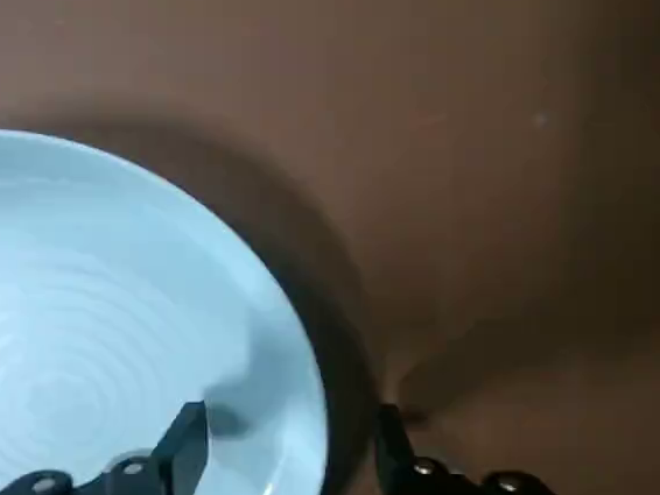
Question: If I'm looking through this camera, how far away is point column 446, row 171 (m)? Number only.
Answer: 0.142

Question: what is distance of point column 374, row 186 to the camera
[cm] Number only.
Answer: 14.2

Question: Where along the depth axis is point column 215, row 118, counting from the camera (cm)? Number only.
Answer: 13.5

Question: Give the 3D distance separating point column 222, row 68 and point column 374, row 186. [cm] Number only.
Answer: 5.7

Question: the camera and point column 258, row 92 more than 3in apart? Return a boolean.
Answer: true

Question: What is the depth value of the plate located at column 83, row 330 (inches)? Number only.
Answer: 5.6

